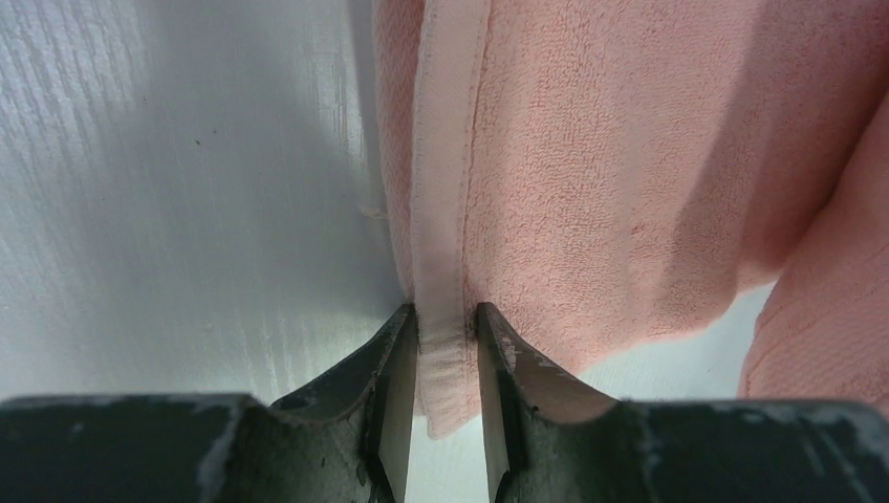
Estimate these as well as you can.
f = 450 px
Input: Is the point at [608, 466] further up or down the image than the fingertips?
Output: down
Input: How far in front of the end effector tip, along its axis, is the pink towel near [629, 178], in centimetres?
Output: 3.3
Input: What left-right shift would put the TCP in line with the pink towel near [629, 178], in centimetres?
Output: 6.1 to the right
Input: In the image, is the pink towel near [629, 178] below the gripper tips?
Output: no
